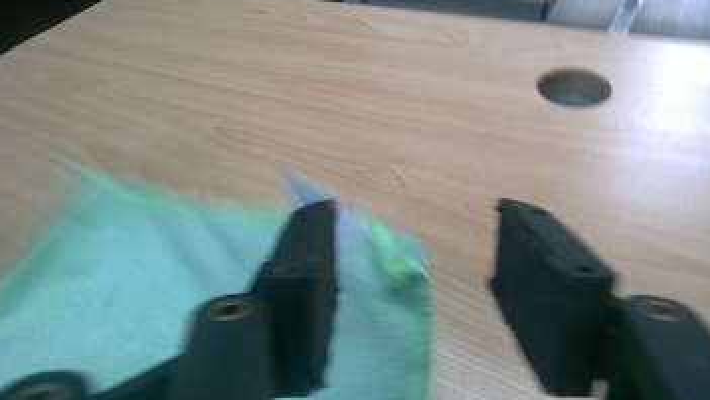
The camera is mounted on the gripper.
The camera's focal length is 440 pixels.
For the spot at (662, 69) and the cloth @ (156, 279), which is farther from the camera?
The spot at (662, 69)
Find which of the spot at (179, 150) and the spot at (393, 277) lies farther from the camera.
The spot at (179, 150)
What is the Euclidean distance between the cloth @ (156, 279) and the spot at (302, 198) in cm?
9 centimeters
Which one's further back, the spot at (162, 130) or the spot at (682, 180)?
The spot at (162, 130)
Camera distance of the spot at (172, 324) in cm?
22 centimeters
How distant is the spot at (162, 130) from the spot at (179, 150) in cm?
3 centimeters
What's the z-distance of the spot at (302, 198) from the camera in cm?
27 centimeters
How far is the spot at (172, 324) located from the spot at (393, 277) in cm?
11 centimeters
